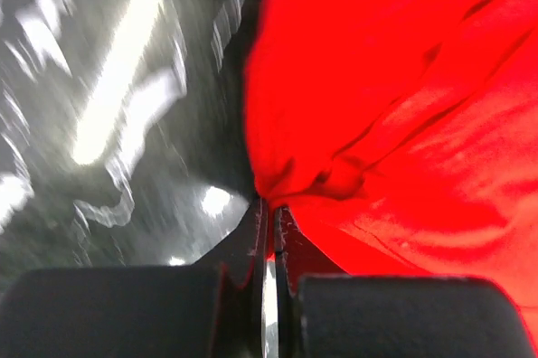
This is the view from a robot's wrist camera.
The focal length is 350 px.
Input: I need the distance from the fingertips to the red cloth @ x=405, y=95. Measure in cm.
Output: 7.2
